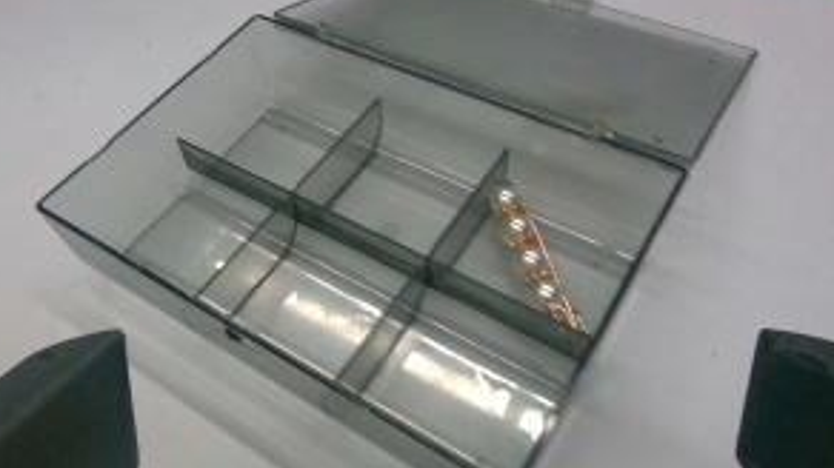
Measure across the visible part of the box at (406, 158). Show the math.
Physical size ≈ 18.4 cm
Edge pixels: (218, 49), (626, 285)
Size in pixels = √((626 - 218)² + (285 - 49)²) = 471 px
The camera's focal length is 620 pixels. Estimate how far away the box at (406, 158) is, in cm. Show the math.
Distance from the camera = focal length × physical size / size in pixels = 620 × 18.4 / 471 = 24.2 cm
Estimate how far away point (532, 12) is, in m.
0.305
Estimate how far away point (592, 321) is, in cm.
21.9
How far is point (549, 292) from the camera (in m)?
0.222
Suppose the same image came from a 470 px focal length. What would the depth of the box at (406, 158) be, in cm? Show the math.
Distance from the camera = focal length × physical size / size in pixels = 470 × 18.4 / 471 = 18.4 cm
